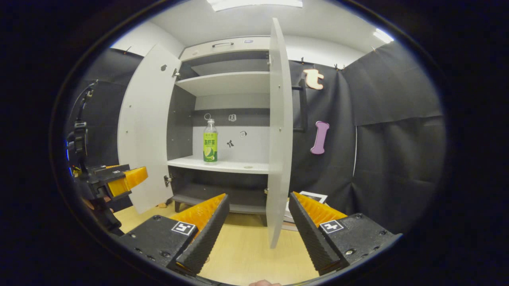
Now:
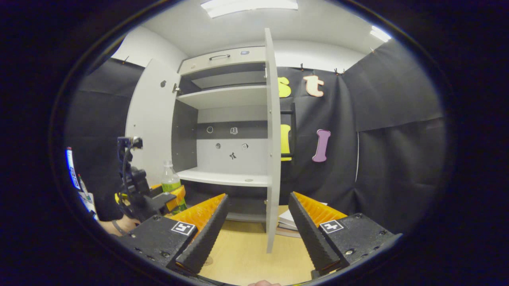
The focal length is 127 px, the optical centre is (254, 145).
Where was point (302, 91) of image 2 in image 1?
[302, 84]
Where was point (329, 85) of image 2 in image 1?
[329, 79]
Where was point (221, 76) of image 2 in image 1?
[222, 62]
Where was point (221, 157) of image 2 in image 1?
[218, 145]
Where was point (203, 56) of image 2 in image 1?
[206, 43]
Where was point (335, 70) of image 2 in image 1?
[335, 66]
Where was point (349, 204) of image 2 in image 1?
[346, 199]
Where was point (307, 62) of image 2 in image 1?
[307, 56]
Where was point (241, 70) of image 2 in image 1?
[244, 57]
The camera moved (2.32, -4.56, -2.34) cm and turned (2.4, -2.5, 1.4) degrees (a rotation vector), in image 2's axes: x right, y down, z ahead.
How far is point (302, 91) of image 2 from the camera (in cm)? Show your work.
Same point in image 1: (302, 84)
Lens distortion: too large to triangulate
Estimated depth ≈ 95.0 cm
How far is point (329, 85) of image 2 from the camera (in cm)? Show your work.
Same point in image 1: (329, 79)
Lens distortion: too large to triangulate
Estimated depth ≈ 89.7 cm
